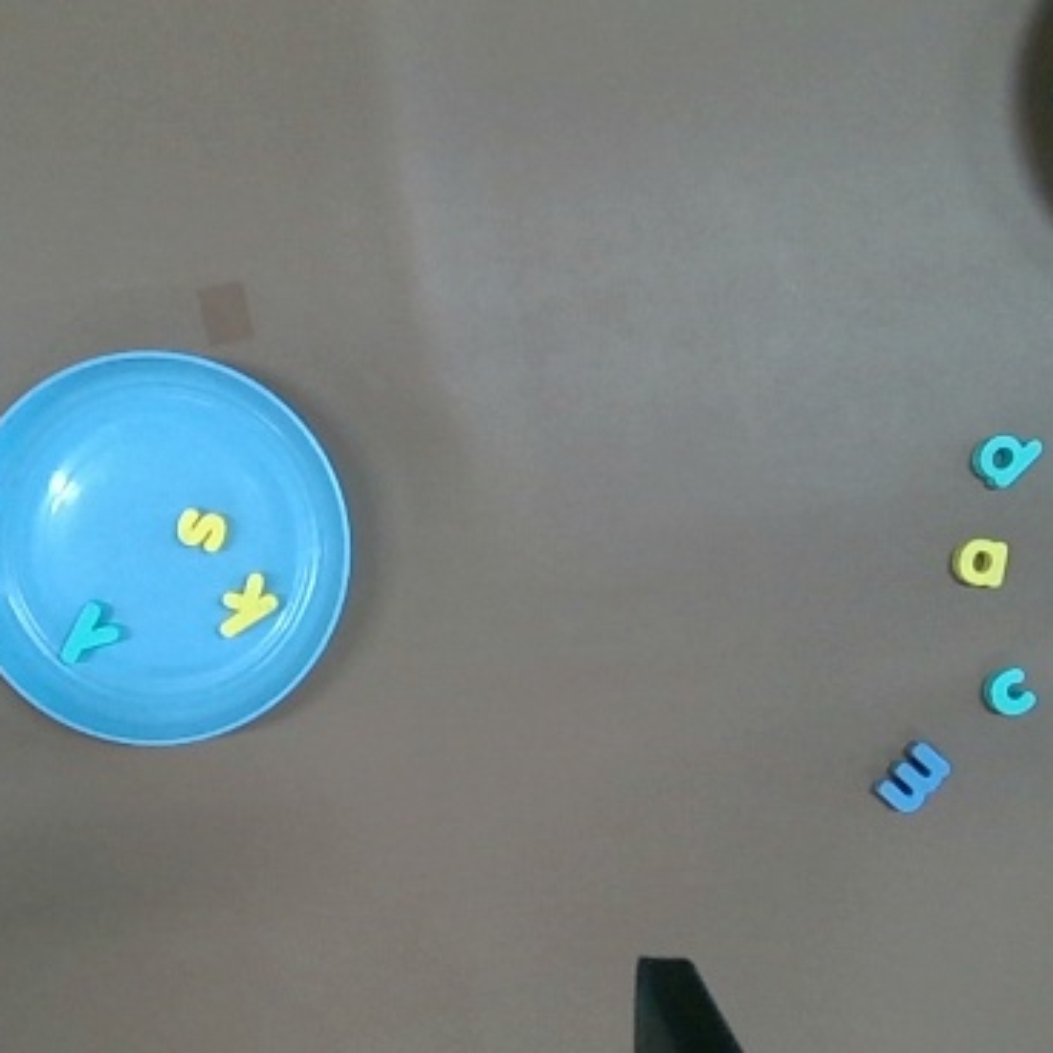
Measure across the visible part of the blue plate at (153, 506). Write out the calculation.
Actual span ≈ 19.7 cm
Opposite edges: (152, 354), (152, 744)
Span in the image = 744 − 354 = 390 px
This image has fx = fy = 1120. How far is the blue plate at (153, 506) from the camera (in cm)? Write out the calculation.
Depth = focal length × actual span ÷ span in the image = 1120 × 19.7 ÷ 390 = 56.6 cm
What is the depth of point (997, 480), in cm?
57.8
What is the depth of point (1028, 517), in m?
0.59
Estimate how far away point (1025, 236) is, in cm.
57.6
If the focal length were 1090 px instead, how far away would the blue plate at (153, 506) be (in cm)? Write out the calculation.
Depth = focal length × actual span ÷ span in the image = 1090 × 19.7 ÷ 390 = 55.1 cm
